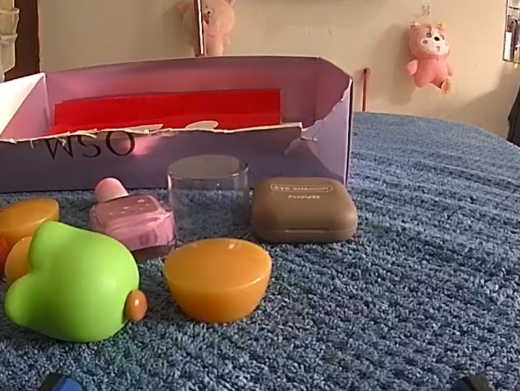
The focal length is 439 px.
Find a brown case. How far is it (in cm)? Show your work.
Location: (303, 210)
Endpoints: (250, 209), (356, 209)
Size in the image = 356 - 250 = 106 px
Actual size ≈ 4.8 cm
Distance from the camera = focal length * actual size / size in the image = 439 * 4.8 / 106 = 19.9 cm
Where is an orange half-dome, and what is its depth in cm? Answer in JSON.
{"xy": [218, 277], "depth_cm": 14.3}
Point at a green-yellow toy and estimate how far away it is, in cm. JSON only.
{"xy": [72, 282], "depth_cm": 12.1}
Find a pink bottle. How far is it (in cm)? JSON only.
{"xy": [131, 216], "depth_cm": 18.1}
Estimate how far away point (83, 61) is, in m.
1.409
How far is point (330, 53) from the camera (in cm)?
138.8
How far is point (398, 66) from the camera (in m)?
1.395
